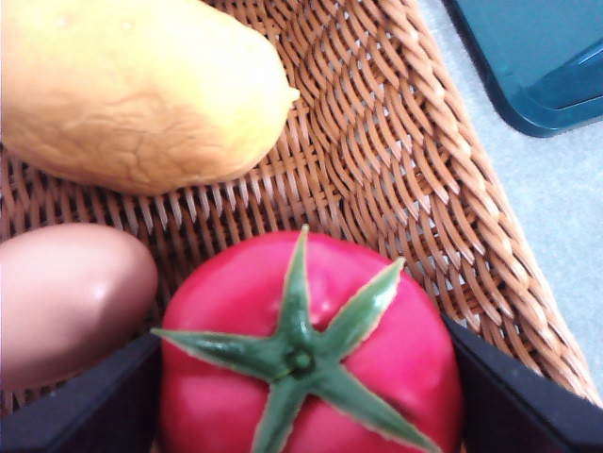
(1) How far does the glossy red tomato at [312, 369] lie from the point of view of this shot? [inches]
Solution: ~3.5 in
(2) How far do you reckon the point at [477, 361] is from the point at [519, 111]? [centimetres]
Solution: ~16.1 cm
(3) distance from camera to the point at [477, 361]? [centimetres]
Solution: ~9.5 cm
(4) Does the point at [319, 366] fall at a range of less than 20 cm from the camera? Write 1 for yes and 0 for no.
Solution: 1
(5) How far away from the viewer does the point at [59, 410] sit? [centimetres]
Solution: ~7.8 cm
